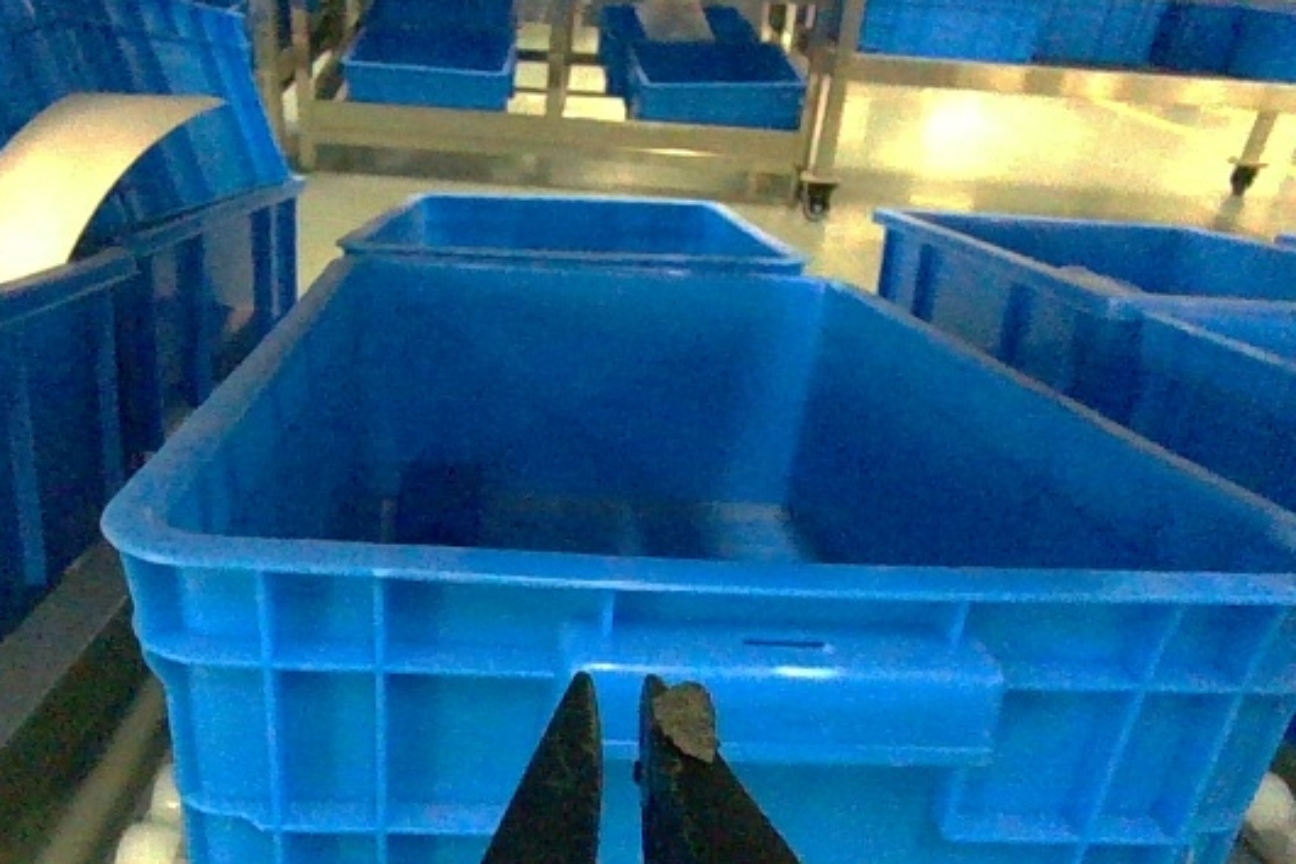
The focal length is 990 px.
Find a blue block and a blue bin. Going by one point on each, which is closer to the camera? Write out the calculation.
Blue block: at (545, 230), depth ≈ 104.1 cm
Blue bin: at (989, 633), depth ≈ 23.6 cm
Depths: 23.6 < 104.1
Closer to the camera: blue bin
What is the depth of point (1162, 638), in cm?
23.5
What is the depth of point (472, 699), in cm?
23.8
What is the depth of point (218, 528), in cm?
28.4
